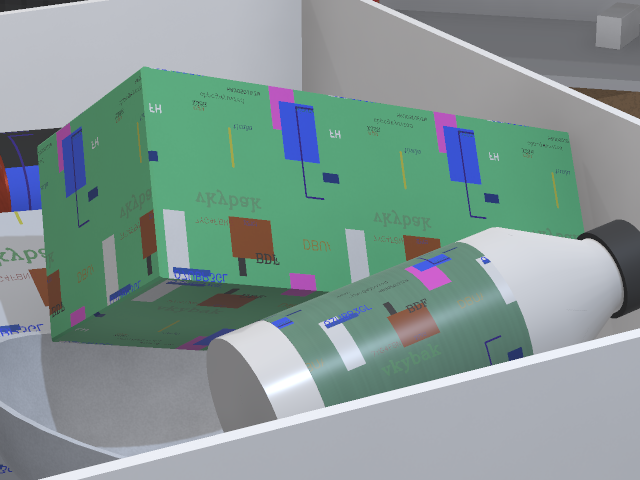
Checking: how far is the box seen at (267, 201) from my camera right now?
It's 625 mm away.
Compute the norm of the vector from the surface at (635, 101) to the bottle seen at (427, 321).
About 2040 mm.
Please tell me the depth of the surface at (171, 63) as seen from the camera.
The surface at (171, 63) sits about 869 mm away.
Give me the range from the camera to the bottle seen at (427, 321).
I'd say 581 mm.
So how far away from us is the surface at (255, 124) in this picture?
632 mm, roughly.
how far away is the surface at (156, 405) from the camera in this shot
About 674 mm.
